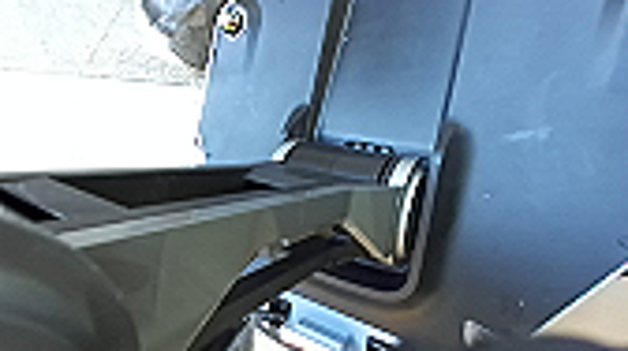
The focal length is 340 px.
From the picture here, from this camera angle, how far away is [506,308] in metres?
0.365

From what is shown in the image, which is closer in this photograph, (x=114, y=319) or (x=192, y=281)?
(x=114, y=319)

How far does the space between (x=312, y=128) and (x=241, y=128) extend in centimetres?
13.1

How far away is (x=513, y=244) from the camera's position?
366 mm

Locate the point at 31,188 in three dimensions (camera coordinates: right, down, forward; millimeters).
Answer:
(-136, 6, 163)

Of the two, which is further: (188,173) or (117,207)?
(188,173)

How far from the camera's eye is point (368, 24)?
0.502 m

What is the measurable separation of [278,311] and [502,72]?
43.5 centimetres

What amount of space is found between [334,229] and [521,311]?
232 millimetres

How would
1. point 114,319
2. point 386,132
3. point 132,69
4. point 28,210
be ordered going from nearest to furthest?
point 114,319 → point 28,210 → point 386,132 → point 132,69

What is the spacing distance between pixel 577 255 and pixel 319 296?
0.974ft

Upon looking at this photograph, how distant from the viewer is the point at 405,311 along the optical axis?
0.404m

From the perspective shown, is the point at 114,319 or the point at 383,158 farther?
the point at 383,158

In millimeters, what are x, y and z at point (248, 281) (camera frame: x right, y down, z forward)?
(-40, 67, 211)

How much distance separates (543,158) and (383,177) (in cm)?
17.5

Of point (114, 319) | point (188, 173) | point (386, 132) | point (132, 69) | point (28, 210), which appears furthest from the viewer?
point (132, 69)

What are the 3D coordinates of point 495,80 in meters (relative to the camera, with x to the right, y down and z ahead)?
(0.208, -0.109, 0.386)

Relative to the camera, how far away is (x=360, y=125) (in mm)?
495

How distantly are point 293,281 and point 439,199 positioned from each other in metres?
0.227

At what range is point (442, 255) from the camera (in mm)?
391

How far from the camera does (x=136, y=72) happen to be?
3.586 ft

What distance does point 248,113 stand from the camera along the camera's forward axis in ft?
1.838

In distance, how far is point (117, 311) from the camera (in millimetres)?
99
